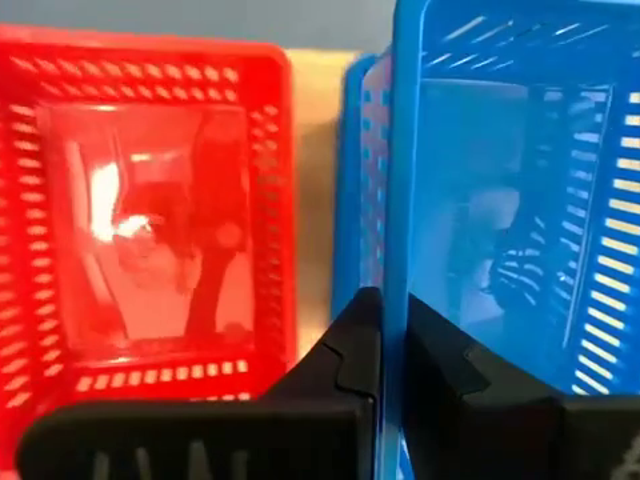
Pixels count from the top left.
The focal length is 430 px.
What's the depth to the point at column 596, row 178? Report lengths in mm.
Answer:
201 millimetres
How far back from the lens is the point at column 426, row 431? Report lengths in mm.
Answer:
73 millimetres
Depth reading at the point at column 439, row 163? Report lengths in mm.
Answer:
195 millimetres
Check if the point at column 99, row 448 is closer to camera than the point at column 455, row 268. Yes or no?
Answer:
yes
